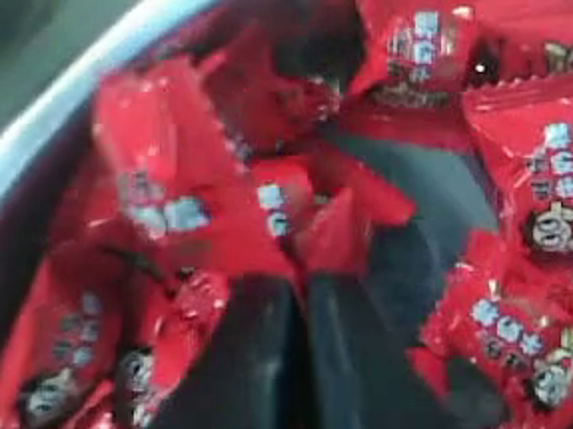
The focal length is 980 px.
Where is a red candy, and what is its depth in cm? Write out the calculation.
Position in the image: (544, 132)
Edge pixels: (539, 79), (547, 256)
Apparent size = sqrt((547 - 539)^2 + (256 - 79)^2) = 177 px
Real size ≈ 3.5 cm
Depth = focal length * real size / apparent size = 980 * 3.5 / 177 = 19.4 cm
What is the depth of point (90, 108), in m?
0.17
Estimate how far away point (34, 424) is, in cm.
17.7
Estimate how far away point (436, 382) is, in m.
0.19
